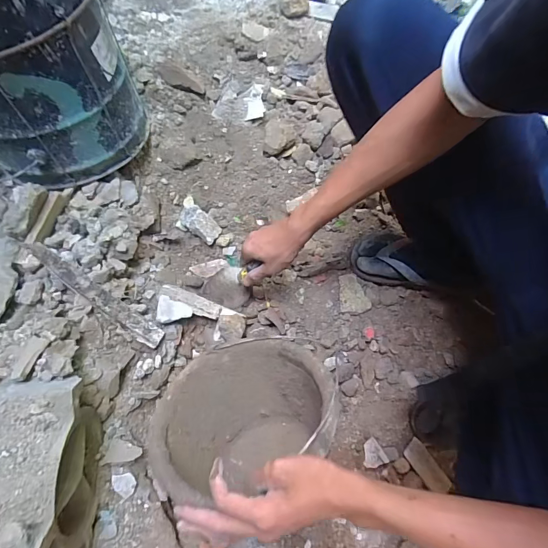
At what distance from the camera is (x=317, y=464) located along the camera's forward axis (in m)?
0.346

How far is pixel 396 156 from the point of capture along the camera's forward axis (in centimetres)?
38.8

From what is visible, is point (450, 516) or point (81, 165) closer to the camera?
point (450, 516)

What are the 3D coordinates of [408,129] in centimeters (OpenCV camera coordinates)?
(13.9, -14.9, 36.9)

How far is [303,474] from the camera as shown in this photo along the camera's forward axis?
0.338 metres

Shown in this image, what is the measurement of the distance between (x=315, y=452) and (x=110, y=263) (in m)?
0.447

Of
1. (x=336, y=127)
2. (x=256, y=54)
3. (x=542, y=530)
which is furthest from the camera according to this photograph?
(x=256, y=54)

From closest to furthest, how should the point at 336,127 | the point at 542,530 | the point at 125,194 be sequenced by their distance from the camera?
the point at 542,530, the point at 125,194, the point at 336,127

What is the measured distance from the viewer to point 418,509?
309 millimetres

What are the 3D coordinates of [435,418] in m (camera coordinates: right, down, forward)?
(0.260, 0.233, 0.575)

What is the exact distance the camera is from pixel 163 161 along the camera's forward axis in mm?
729

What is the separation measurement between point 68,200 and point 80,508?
1.605 ft

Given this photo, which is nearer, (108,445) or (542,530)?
(542,530)

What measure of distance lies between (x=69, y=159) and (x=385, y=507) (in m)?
0.662

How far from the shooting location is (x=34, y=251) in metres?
0.546

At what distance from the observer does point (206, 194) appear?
2.474 feet

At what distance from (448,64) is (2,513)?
1.934 feet

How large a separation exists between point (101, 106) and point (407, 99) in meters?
0.468

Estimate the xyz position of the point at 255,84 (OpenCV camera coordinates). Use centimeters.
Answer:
(-4.3, -43.9, 82.8)

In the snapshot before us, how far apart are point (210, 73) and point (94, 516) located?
90.3 cm

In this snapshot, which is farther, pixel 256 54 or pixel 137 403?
pixel 256 54

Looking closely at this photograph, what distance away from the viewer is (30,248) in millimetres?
544

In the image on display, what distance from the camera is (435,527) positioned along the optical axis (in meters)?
0.297
